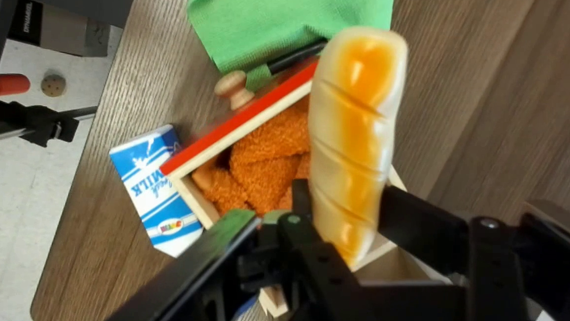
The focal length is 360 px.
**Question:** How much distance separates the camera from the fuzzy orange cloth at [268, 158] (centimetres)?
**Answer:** 25.0

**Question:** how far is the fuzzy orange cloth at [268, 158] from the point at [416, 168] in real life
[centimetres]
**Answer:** 13.7

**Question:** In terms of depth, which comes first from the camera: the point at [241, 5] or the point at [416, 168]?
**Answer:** point at [241, 5]

